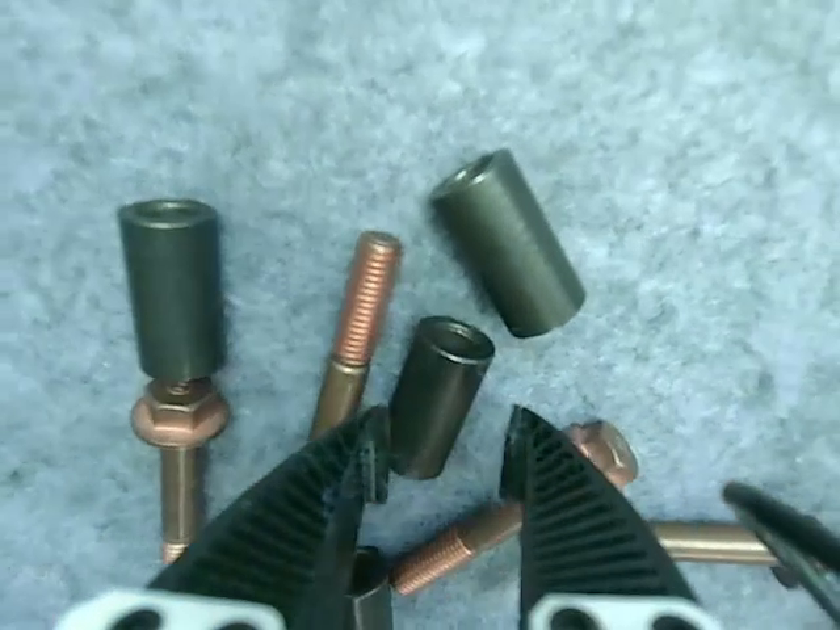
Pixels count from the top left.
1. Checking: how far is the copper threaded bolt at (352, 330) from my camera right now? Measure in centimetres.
12.7 cm
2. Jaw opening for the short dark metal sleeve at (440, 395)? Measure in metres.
0.017 m
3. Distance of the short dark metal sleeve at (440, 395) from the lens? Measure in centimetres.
12.5 cm
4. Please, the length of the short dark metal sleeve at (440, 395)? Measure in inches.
1.5 in
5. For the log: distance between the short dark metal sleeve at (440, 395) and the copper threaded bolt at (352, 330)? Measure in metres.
0.023 m
